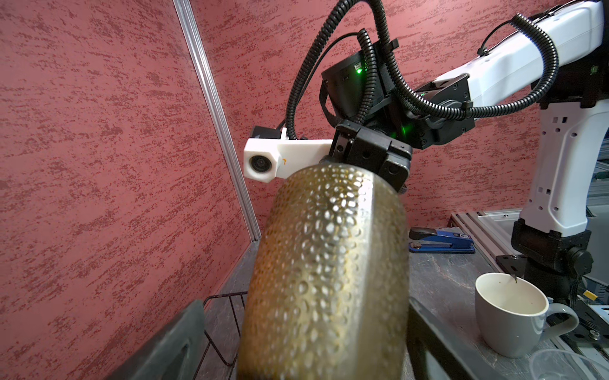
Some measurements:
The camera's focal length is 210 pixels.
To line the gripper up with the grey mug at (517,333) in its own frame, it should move 0.317 meters right and 0.233 meters down.
